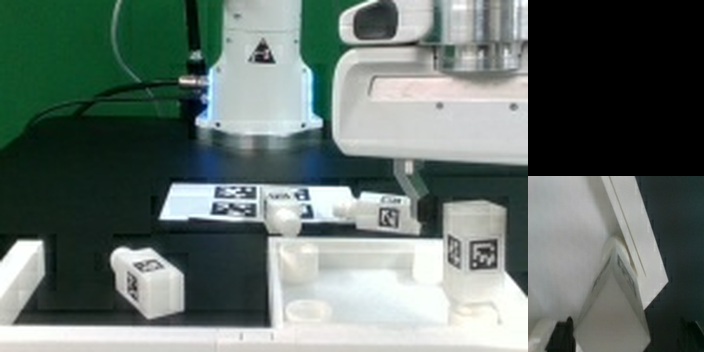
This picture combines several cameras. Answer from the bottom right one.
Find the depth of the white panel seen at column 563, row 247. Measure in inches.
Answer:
About 6.2in
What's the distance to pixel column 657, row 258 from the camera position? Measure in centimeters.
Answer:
About 14.3cm
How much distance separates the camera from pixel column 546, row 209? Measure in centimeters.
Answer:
About 14.7cm
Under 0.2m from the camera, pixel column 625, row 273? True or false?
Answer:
True
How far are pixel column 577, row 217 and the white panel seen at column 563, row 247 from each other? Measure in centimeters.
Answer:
About 2.8cm
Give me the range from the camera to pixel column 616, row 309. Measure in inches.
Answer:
About 2.7in
